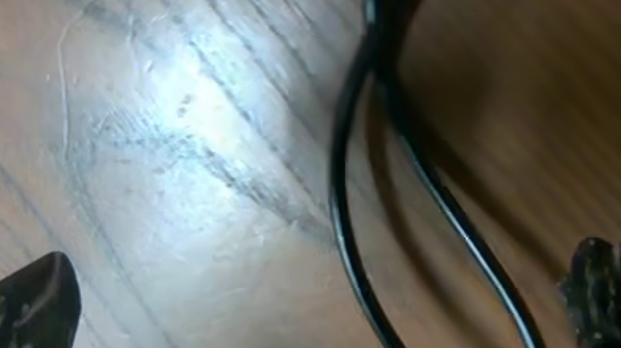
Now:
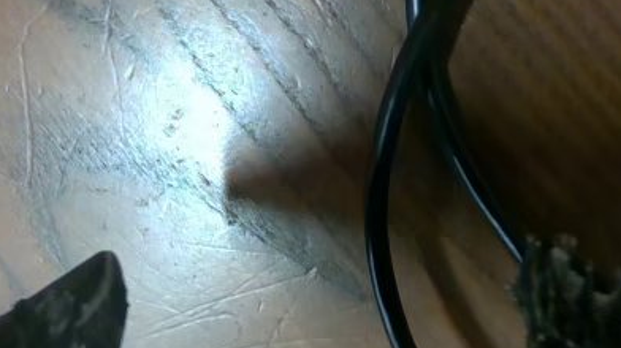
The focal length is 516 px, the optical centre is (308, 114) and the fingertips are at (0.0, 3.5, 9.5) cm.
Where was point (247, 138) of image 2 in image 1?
[242, 118]
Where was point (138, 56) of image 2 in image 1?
[156, 53]
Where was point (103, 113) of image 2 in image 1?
[127, 98]
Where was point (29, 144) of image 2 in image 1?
[66, 123]
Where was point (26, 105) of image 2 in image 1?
[63, 91]
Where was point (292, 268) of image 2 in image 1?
[277, 221]
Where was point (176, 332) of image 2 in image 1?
[186, 276]
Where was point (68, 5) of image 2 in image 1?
[100, 12]
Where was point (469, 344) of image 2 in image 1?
[418, 280]
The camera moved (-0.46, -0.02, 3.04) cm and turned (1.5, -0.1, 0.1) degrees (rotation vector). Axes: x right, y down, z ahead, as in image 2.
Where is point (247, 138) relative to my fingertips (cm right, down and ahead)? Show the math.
In image 1: (242, 118)
Lens distortion: small
Corrected for the turn = (242, 118) rotated by (-1.5, 0.1, -0.1) degrees = (243, 132)
Parallax in y = 132 - 138 = -6 px, too small to triangulate
Estimated depth ≈ 11.4 cm
Right of the camera = (x - centre x) · depth / focal length = (247 - 308) · 11.4 / 516 = -1.3 cm
Down from the camera = (y - centre y) · depth / focal length = (138 - 114) · 11.4 / 516 = 0.5 cm
From the fingertips = (right, down, depth) - fingertips = (-1.3, 0.5, 11.4) - (0.0, 3.5, 9.5) = (-1.3, -3.0, 1.9) cm
Between the fingers? no
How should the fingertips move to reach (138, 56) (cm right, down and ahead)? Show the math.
In image 1: (156, 53)
Lens distortion: small
Corrected for the turn = (156, 53) rotated by (-1.5, 0.1, -0.1) degrees = (157, 67)
Parallax in x = 157 - 138 = 19 px
Pixels from centre = 157 - 308 = -151 px
Depth = (focal length · move right - pixels from centre · move ahead) / parallax = (516 · (-0.46) - (-151) · 3.04) / 19 = (-237.36 - (-459.04)) / 19 = 221.68 / 19 = 11.7 cm
Right of the camera = (x - centre x) · depth / focal length = (138 - 308) · 11.7 / 516 = -3.9 cm
Down from the camera = (y - centre y) · depth / focal length = (56 - 114) · 11.7 / 516 = -1.3 cm
From the fingertips = (right, down, depth) - fingertips = (-3.9, -1.3, 11.7) - (0.0, 3.5, 9.5) = (-3.9, -4.8, 2.2) cm
Between the fingers? no
